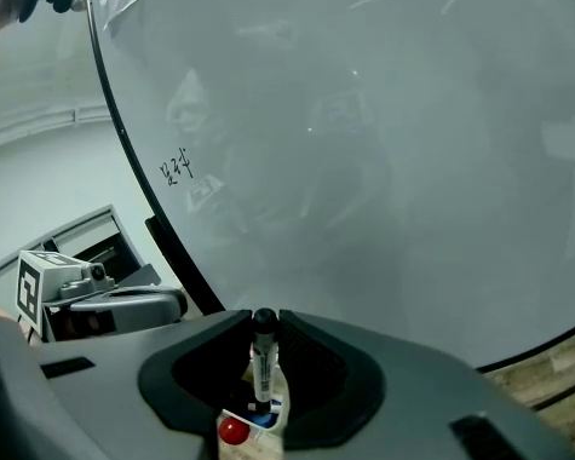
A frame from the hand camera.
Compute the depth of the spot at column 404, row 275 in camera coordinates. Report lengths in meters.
0.124 meters
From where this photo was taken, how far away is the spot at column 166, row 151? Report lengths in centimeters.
15.0 centimeters
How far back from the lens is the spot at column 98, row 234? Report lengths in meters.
1.407 meters
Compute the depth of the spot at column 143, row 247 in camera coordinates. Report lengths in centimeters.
172.3 centimeters
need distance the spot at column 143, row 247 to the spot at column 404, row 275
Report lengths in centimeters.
235.7 centimeters
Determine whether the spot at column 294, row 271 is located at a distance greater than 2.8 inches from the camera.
Yep
